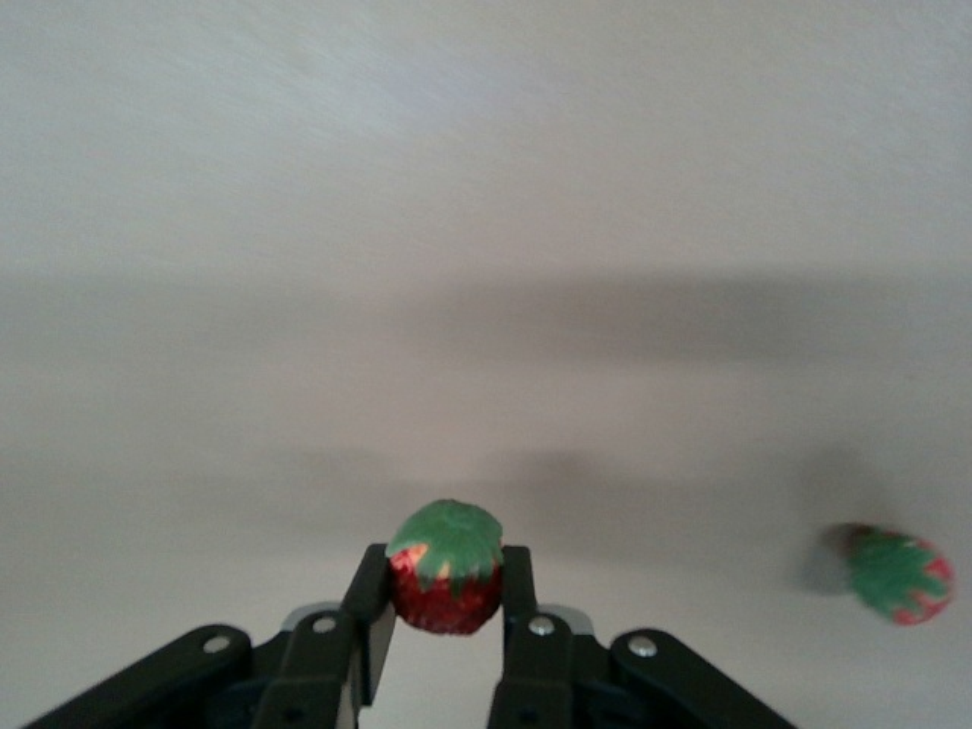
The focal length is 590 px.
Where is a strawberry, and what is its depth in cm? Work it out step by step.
Location: (444, 555)
Opposite edges: (444, 500), (444, 634)
Size in pixels = 634 − 500 = 134 px
Actual size ≈ 3.2 cm
Distance from the camera = focal length × actual size ÷ size in pixels = 590 × 3.2 ÷ 134 = 14.1 cm
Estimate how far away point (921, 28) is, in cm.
17.1
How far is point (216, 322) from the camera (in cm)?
21.0
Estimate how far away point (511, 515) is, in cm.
22.6
